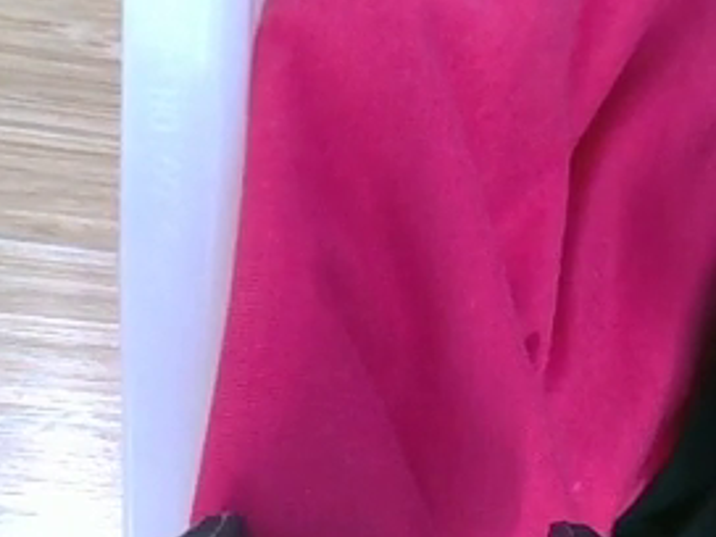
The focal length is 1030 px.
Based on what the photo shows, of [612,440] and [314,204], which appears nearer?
[314,204]

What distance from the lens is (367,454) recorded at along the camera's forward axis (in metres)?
0.144

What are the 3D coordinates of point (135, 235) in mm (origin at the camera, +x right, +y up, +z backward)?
(-32, 4, -153)

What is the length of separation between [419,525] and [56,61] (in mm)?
157

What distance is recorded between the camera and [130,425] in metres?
0.154

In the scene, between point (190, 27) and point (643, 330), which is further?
point (643, 330)

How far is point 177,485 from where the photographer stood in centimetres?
15.4

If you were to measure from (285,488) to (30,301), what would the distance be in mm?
132

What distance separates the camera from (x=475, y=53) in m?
0.158

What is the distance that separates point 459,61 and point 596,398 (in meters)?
0.068

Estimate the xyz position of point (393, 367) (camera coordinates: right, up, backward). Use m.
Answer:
(0.005, -0.015, -0.152)

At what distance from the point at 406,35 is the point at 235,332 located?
0.049 m

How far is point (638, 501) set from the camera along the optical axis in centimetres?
19.7

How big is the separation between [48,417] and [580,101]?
15.0 centimetres

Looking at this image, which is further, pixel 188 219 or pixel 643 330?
pixel 643 330

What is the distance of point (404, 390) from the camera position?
152 millimetres

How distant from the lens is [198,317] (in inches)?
6.04

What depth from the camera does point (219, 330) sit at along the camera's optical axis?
154mm

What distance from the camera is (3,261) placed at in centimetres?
25.1

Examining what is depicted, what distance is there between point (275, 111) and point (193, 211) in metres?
0.019

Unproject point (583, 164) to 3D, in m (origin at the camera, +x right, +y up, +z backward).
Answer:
(0.041, 0.018, -0.188)
